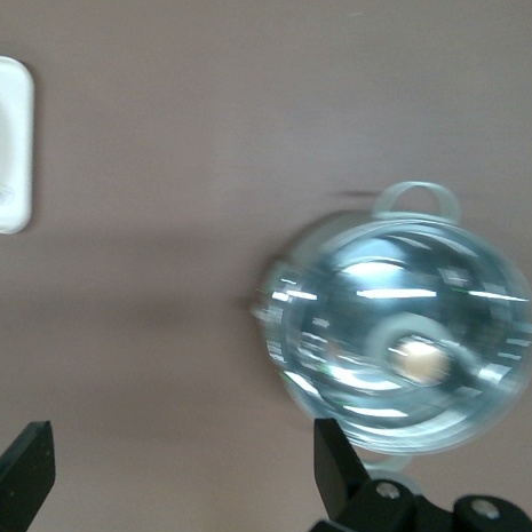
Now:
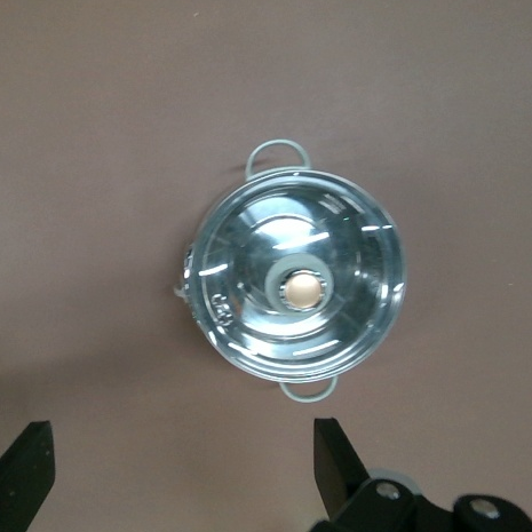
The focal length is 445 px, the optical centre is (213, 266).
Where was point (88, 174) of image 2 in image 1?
[189, 156]
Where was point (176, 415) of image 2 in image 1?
[208, 434]
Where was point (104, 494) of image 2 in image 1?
[109, 493]
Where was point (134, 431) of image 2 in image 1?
[159, 438]
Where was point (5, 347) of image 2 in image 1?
[47, 314]
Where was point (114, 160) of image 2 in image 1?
[222, 149]
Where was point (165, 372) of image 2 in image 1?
[210, 387]
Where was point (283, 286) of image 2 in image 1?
[394, 348]
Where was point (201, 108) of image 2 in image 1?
[334, 118]
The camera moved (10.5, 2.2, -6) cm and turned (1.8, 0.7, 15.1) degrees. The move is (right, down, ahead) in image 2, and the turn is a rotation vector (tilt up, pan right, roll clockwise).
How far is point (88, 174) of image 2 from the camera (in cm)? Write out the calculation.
In image 1: (189, 156)
Lens distortion: small
Corrected for the turn = (189, 156) rotated by (-1.8, -0.7, -15.1) degrees = (158, 181)
Shift in x = 158 − 88 = 70 px
Pixels from centre = 158 − 213 = -55 px
Depth = (focal length × move right − pixels from centre × move ahead) / shift = (445 × 10.5 − (-55) × (-6)) / 70 = (4672.5 − 330) / 70 = 4342.5 / 70 = 62.0 cm
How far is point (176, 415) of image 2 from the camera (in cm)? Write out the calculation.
In image 1: (208, 434)
Lens distortion: small
Corrected for the turn = (208, 434) rotated by (-1.8, -0.7, -15.1) degrees = (249, 446)
Shift in x = 249 − 176 = 73 px
Pixels from centre = 249 − 213 = 36 px
Depth = (focal length × move right − pixels from centre × move ahead) / shift = (445 × 10.5 − 36 × (-6)) / 73 = (4672.5 − (-216)) / 73 = 4888.5 / 73 = 67.0 cm
